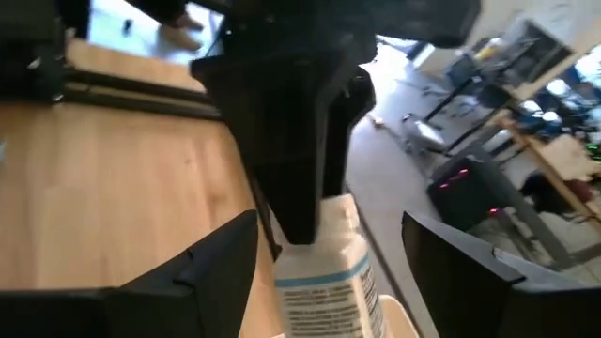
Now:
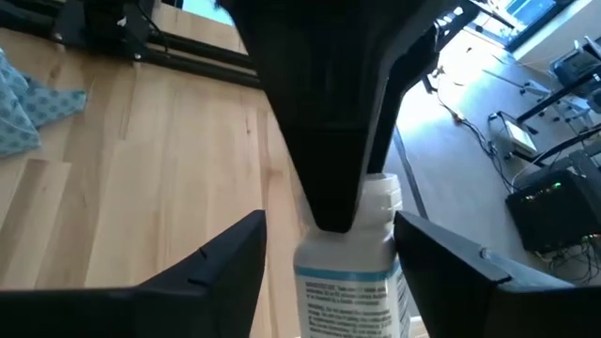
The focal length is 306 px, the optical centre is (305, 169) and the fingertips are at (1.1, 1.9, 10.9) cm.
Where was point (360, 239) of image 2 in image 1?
[325, 248]
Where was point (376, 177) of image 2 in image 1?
[333, 197]
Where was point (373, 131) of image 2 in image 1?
[321, 159]
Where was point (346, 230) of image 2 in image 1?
[311, 242]
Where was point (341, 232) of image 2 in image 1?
[307, 244]
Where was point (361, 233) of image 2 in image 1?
[325, 243]
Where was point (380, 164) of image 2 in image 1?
[338, 188]
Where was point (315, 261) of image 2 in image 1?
[290, 272]
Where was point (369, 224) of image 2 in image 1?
[331, 235]
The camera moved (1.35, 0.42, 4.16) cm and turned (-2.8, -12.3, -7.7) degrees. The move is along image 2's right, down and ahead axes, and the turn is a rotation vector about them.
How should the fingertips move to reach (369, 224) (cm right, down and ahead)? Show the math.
Match in image 1: (331, 235)
Lens distortion: too large to triangulate
Depth ≈ 10.3 cm
Right of the camera = (x - centre x) · depth / focal length = (369 - 305) · 10.3 / 306 = 2.2 cm
Down from the camera = (y - centre y) · depth / focal length = (224 - 169) · 10.3 / 306 = 1.9 cm
From the fingertips = (right, down, depth) - fingertips = (2.2, 1.9, 10.3) - (1.1, 1.9, 10.9) = (1.1, 0.0, -0.6) cm
Between the fingers? yes
